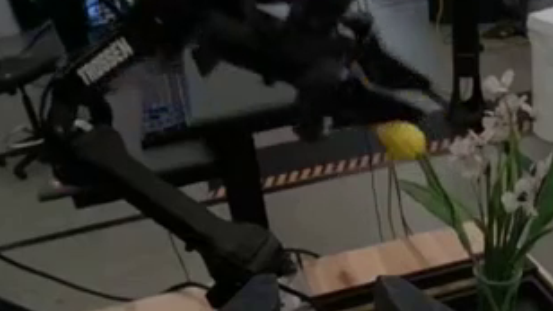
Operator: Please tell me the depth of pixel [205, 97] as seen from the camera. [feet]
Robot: Roughly 3.9 feet
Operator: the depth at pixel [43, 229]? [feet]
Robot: Roughly 9.7 feet
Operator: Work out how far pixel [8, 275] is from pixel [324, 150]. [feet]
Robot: Roughly 5.6 feet
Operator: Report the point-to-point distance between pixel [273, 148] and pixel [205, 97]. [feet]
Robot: Roughly 7.0 feet
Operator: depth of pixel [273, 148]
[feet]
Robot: Roughly 10.9 feet
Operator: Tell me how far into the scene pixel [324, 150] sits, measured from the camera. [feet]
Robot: Roughly 10.5 feet
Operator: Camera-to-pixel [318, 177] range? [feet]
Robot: Roughly 9.6 feet
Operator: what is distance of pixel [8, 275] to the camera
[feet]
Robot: Roughly 8.5 feet
